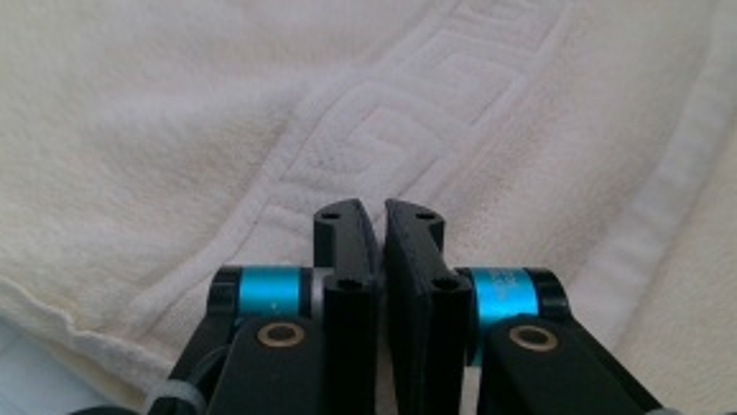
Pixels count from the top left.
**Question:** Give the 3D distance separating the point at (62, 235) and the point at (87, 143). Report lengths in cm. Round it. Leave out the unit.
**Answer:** 3

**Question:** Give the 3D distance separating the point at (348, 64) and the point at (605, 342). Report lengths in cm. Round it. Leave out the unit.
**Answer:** 11

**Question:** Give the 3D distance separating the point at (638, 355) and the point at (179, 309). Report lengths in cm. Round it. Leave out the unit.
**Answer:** 11

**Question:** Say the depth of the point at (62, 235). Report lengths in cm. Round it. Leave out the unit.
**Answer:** 13

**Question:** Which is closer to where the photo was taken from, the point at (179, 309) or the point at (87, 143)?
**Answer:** point at (179, 309)

